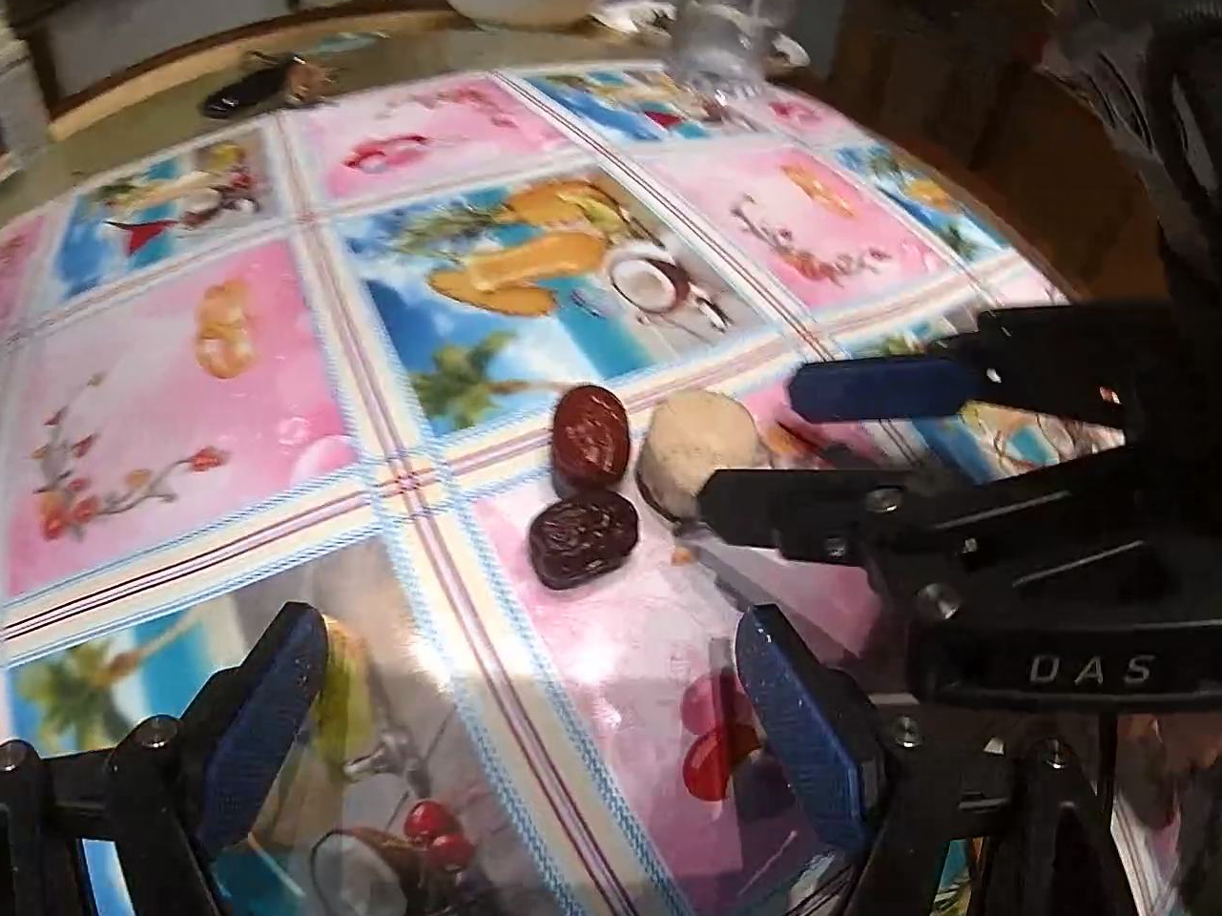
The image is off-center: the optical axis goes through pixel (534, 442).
Compute the position of the dark date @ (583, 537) relative to the camera in inches. Axis convention: x forward, y left, z up.
Answer: 5.2, -0.5, -0.8
